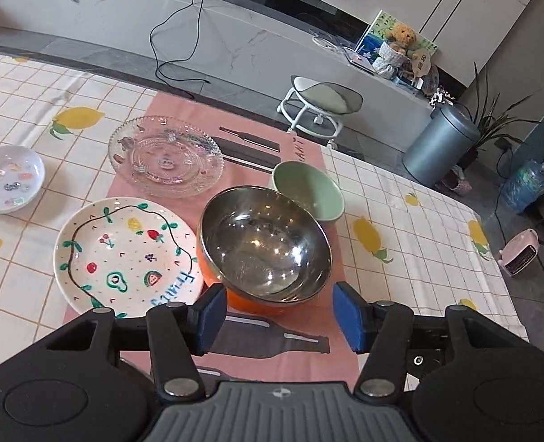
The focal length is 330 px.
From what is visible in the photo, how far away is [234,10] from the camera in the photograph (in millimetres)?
1260

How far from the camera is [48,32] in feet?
3.69

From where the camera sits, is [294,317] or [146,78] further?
[146,78]

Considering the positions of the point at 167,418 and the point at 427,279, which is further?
the point at 427,279

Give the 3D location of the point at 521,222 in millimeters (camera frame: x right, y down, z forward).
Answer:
(1890, 27, 2032)

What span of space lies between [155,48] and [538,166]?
260.1cm

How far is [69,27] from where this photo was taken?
1.13m

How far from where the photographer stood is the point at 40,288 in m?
0.24

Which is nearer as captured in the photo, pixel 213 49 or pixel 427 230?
pixel 427 230

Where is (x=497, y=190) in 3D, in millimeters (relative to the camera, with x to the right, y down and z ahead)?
(1691, -213, 2097)

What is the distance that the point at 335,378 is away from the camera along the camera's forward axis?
30.5cm

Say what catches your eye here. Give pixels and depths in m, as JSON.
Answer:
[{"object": "fruit plate", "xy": [128, 256], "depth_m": 0.293}, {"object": "tabletop", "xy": [414, 216], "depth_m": 0.560}, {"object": "pink mat", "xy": [279, 341], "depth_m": 0.308}, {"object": "steel bowl", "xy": [264, 241], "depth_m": 0.325}]

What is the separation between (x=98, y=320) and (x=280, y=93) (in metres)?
1.51

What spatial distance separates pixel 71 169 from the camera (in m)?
0.33

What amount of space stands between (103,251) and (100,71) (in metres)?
1.16

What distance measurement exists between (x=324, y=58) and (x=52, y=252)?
4.523 feet

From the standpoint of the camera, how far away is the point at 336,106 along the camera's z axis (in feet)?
4.00

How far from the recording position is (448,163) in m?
1.48
